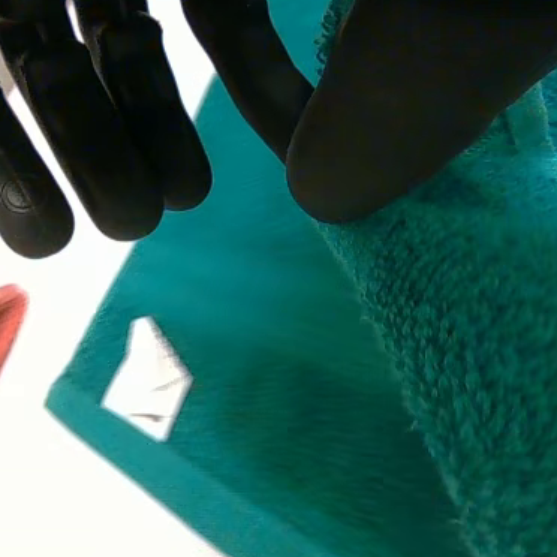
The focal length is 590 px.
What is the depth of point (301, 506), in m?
0.183
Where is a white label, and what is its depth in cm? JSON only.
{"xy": [150, 378], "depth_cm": 26.1}
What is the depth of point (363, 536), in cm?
16.6
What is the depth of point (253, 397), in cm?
21.7
